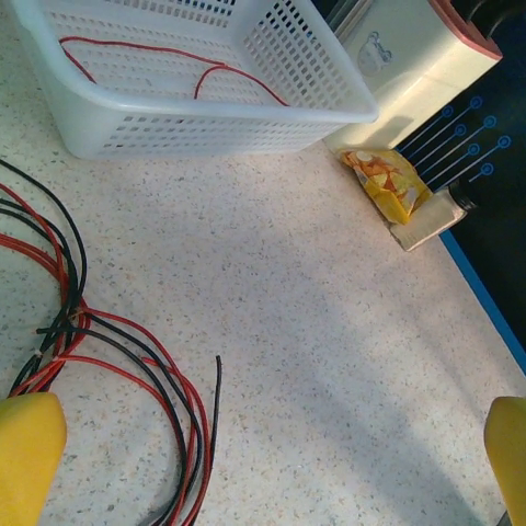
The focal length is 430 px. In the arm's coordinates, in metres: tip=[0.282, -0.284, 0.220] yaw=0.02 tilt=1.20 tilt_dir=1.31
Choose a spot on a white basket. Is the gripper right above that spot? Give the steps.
White basket: at (191, 126)
Going straight down, the gripper lands at: (63, 509)
Error right in the picture ≈ 0.008 m
Error up in the picture ≈ 0.257 m
Picture right, in the arm's axes = (cos(yaw), sin(yaw)) = (cos(0.02), sin(0.02)) = (1.000, 0.020)
Picture up, in the arm's axes = (-sin(yaw), cos(yaw)) = (-0.020, 1.000)
Move = error right · picture right + error up · picture up = 0.008 · (1.000, 0.020) + 0.257 · (-0.020, 1.000) = (0.003, 0.257) m
Goal = tip + move = (0.282, -0.284) + (0.003, 0.257) = (0.285, -0.027) m
Distance to move = √(0.003² + 0.257²) = 0.257 m
Lined up (within 0.02 m)? 0.257 ≥ 0.02, so no
